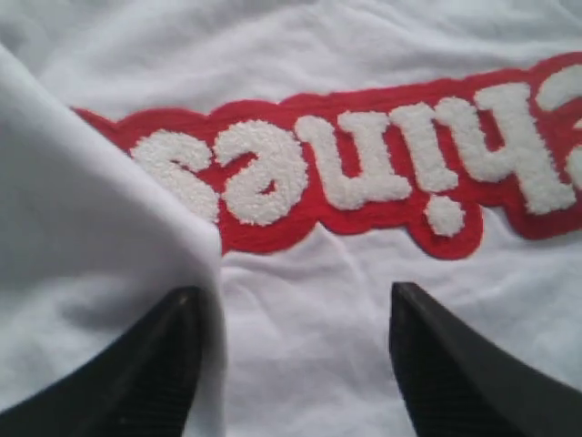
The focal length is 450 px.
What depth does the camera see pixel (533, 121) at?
22.9 centimeters.
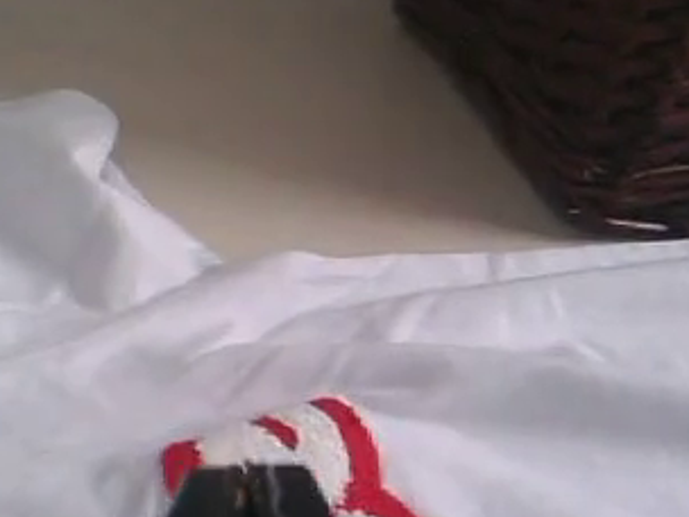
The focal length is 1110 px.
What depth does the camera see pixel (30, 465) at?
32.7 centimeters.
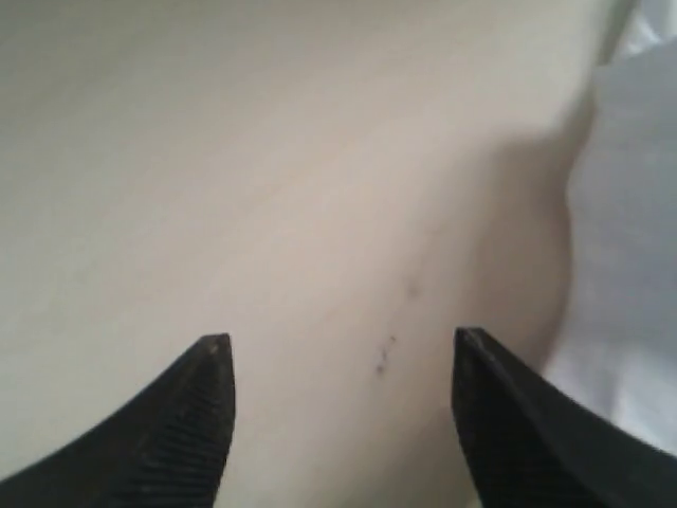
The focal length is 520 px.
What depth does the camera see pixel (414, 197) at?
18.4 centimeters.
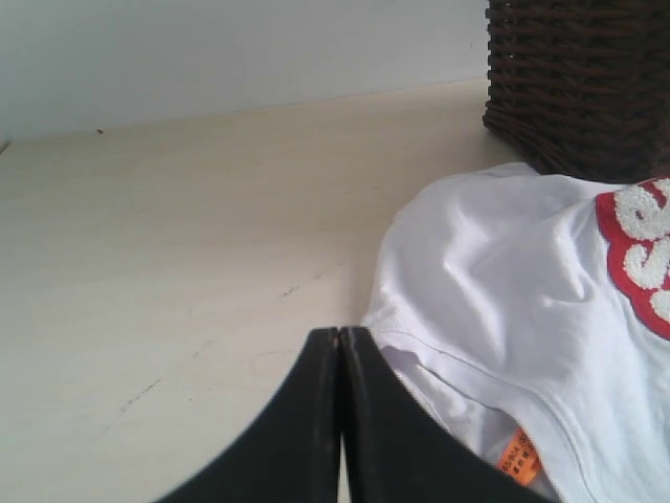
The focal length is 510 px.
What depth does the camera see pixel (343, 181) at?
49.9 centimeters.
